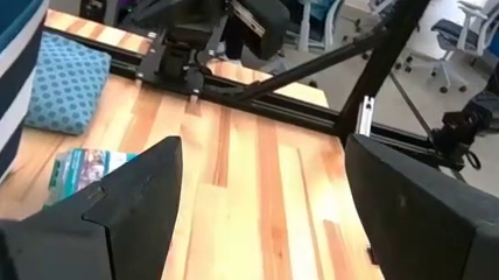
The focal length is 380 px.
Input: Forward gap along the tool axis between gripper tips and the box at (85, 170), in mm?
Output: 284mm
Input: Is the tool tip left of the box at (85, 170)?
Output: no
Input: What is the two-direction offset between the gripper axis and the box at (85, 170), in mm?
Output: 184mm to the left; 188mm down
